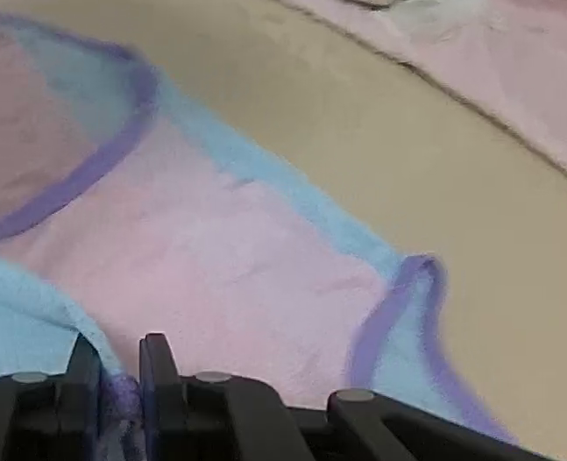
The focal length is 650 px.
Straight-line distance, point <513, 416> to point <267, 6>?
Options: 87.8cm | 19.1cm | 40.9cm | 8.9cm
40.9cm
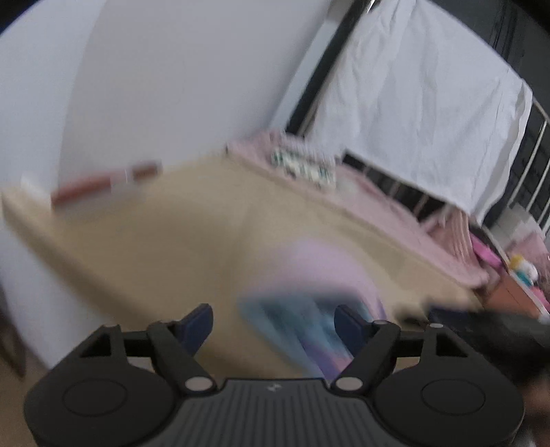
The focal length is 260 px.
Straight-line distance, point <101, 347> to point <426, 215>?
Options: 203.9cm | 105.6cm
105.6cm
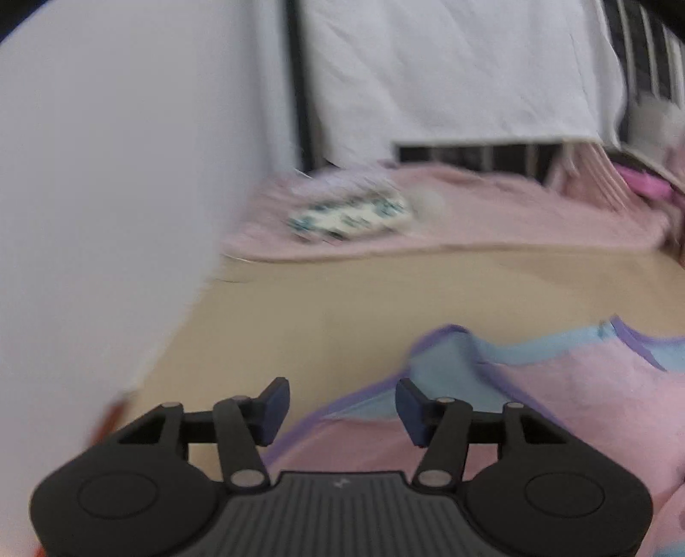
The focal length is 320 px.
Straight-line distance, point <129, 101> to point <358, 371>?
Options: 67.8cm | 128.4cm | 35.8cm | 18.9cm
35.8cm
